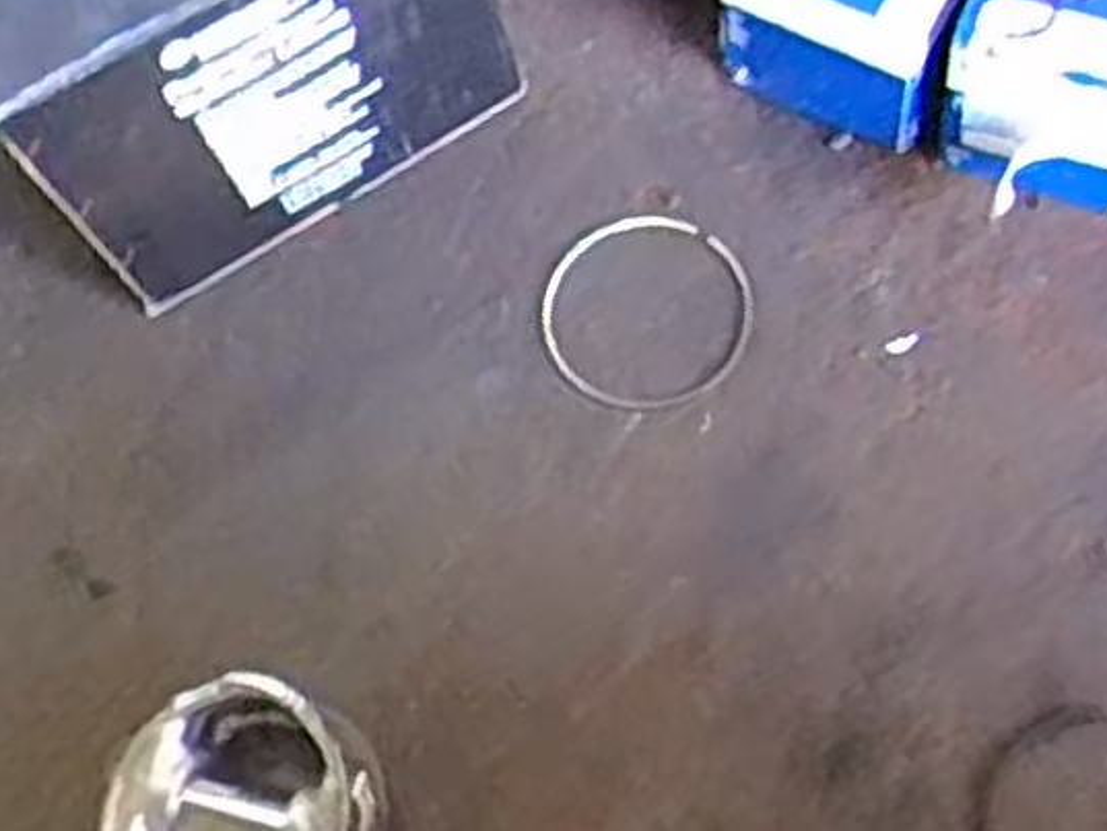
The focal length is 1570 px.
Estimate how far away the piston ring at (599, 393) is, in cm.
73.4
